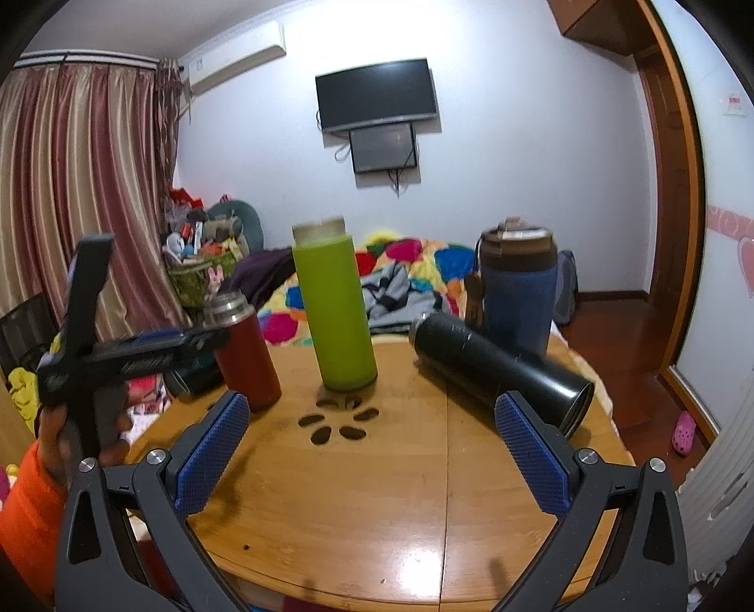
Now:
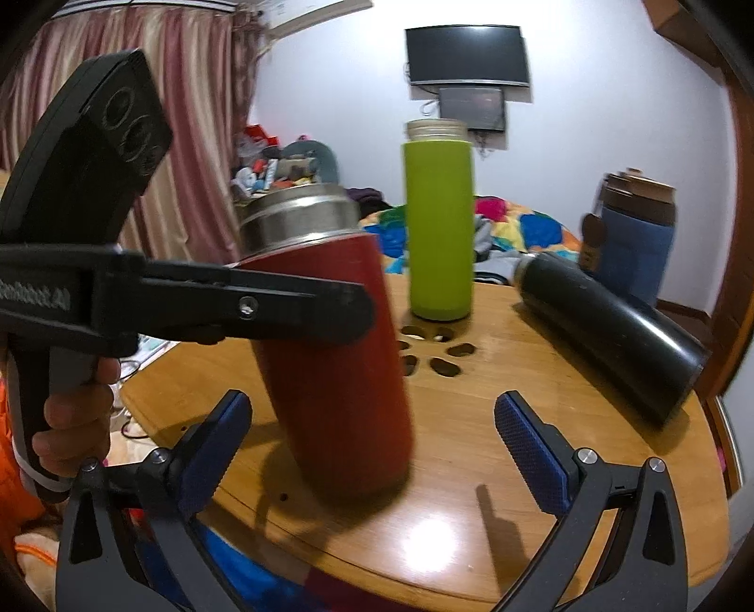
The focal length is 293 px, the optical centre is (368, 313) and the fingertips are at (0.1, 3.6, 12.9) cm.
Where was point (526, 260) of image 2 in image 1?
[417, 323]
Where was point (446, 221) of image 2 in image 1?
[337, 311]
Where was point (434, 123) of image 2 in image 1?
[317, 224]
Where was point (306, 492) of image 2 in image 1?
[265, 542]
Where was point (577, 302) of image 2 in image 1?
[460, 360]
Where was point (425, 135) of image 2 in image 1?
[310, 237]
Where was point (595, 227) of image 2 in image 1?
[476, 287]
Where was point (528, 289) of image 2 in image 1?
[421, 350]
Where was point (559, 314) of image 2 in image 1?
[450, 369]
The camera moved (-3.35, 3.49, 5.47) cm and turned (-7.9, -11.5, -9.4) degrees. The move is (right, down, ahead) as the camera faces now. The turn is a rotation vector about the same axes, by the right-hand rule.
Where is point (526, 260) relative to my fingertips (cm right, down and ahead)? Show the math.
In image 1: (417, 323)
Lens distortion: too large to triangulate
Estimated depth ≈ 25.1 cm
Right of the camera ≈ 15.3 cm
Down from the camera ≈ -5.2 cm
Offset = (right, down, depth) - fingertips = (15.3, -5.2, 25.1) - (0.1, 3.6, 12.9) = (15.2, -8.8, 12.2) cm
Between the fingers? no
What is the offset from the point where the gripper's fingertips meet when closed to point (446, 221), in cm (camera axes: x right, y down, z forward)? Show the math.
In image 1: (337, 311)
Lens distortion: too large to triangulate
Estimated depth ≈ 22.5 cm
Right of the camera ≈ 6.4 cm
Down from the camera ≈ -7.6 cm
Offset = (right, down, depth) - fingertips = (6.4, -7.6, 22.5) - (0.1, 3.6, 12.9) = (6.3, -11.2, 9.6) cm
Between the fingers? no
